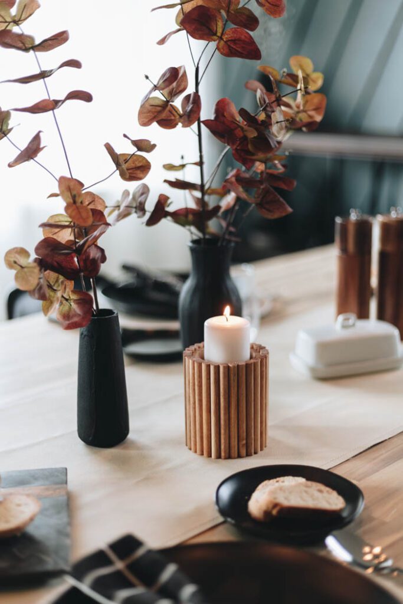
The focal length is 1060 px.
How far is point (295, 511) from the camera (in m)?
1.17
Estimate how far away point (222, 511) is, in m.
1.20
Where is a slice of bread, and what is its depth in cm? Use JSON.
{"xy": [294, 499], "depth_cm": 118.1}
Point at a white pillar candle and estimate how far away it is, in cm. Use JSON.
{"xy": [226, 338], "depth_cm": 133.0}
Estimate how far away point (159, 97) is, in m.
1.36
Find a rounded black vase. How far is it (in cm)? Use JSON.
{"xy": [101, 383], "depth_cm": 135.5}
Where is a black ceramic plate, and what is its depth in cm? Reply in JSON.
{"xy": [285, 527], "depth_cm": 117.0}
